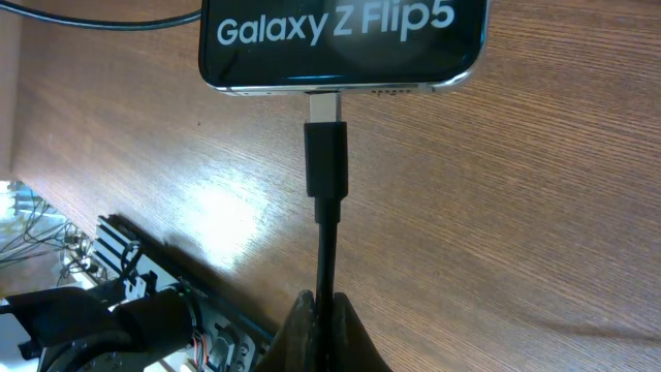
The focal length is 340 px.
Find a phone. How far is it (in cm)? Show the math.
Pixel: (285, 47)
Endpoints: (199, 47), (483, 47)
Span in the image = 483 - 199 = 284 px
Physical span ≈ 6.5 cm
Distance = focal length × physical span / span in the image = 340 × 6.5 / 284 = 7.8 cm
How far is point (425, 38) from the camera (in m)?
0.067
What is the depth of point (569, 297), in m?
0.210
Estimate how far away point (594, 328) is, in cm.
20.4
